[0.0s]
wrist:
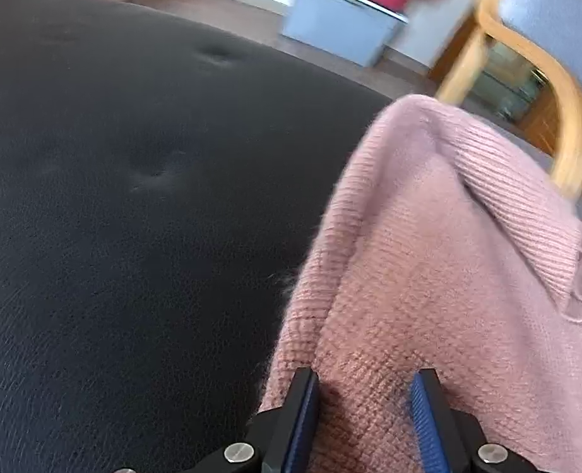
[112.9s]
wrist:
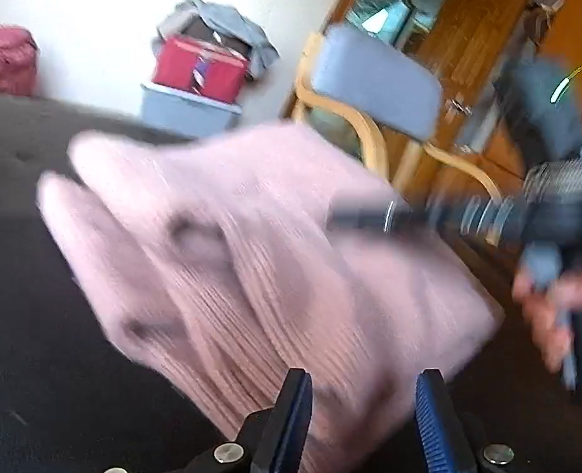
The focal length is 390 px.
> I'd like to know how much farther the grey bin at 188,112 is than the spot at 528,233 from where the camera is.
76 inches
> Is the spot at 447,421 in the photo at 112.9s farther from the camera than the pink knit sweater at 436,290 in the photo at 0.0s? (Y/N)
N
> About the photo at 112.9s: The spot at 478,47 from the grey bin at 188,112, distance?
74 inches
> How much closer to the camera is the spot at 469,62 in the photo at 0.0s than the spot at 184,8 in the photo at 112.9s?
49 inches
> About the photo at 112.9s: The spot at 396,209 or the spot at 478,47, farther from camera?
the spot at 478,47
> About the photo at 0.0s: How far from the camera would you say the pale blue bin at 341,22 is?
68 inches
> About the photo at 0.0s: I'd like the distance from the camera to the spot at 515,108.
103 inches
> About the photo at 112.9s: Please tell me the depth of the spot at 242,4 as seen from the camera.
86 inches
